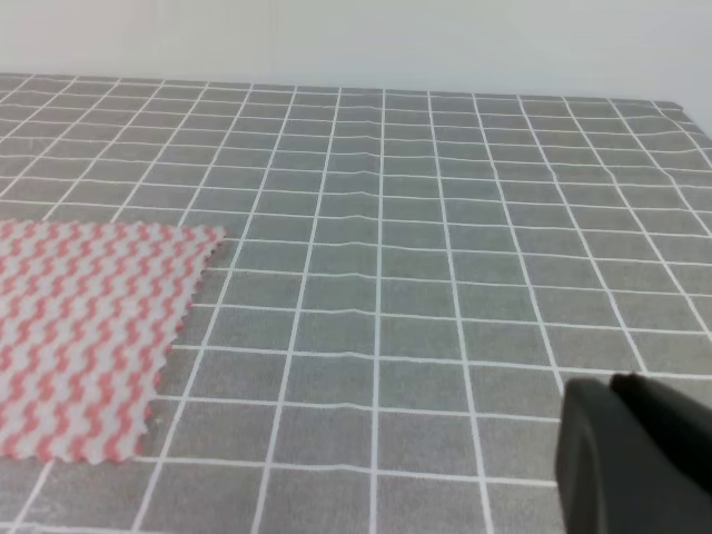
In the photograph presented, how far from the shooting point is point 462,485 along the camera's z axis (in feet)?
0.958

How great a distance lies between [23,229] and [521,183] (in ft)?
1.208

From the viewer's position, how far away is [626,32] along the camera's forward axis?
2.204 feet

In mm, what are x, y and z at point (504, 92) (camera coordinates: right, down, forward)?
(168, -203, 712)

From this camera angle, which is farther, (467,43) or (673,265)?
(467,43)

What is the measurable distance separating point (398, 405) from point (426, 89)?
0.468 m

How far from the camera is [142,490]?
0.934 ft

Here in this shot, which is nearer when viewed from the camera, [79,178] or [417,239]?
[417,239]

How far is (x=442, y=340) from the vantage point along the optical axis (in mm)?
373

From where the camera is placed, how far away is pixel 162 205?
49.2cm

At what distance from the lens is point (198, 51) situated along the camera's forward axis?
0.701 metres

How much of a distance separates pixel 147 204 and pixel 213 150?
0.104 meters

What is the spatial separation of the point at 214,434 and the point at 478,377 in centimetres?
13.6

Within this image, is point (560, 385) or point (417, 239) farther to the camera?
point (417, 239)

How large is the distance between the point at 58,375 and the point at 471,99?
0.512m

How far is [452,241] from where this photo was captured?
1.517 feet

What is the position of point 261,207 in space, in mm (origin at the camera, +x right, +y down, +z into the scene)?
(-60, -58, 495)

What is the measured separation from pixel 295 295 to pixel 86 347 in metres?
0.119

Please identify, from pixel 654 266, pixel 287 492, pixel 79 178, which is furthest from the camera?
pixel 79 178

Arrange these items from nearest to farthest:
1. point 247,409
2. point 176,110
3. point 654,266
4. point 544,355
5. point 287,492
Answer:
point 287,492 < point 247,409 < point 544,355 < point 654,266 < point 176,110

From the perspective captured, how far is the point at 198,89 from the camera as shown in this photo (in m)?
0.697

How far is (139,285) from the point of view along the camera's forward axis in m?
0.407

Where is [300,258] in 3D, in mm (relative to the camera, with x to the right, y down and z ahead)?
(-28, -18, 438)
